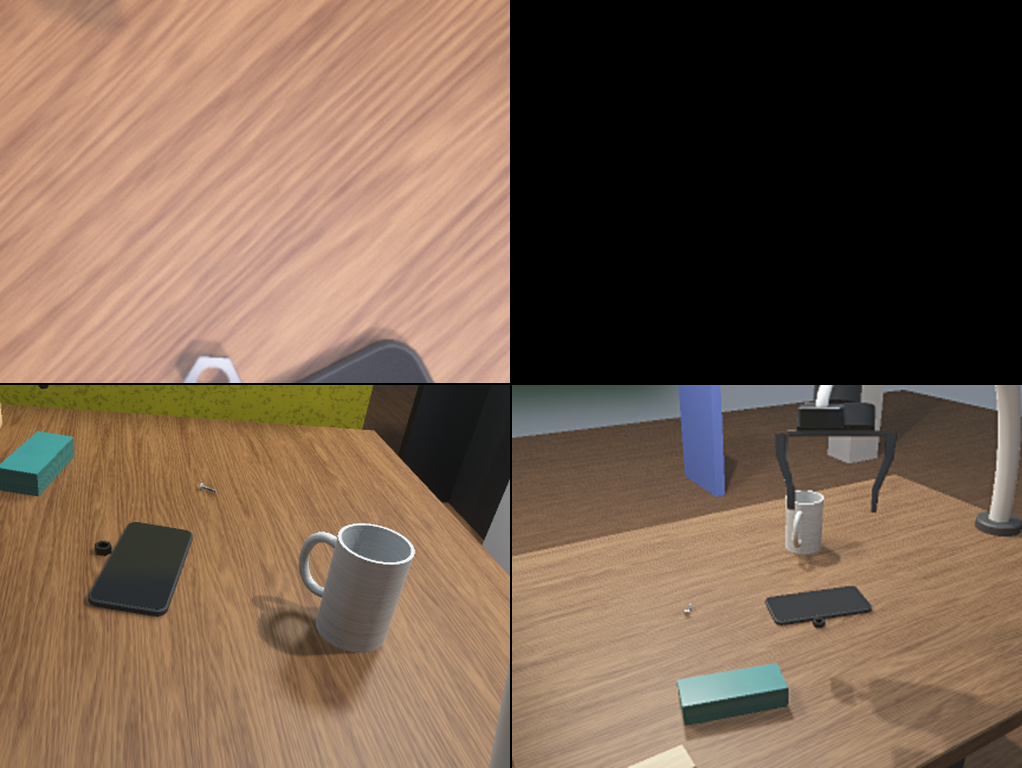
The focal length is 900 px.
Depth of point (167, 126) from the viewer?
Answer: 30.0 cm.
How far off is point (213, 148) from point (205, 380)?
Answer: 7.6 cm.
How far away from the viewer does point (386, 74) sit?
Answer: 30.3 cm.
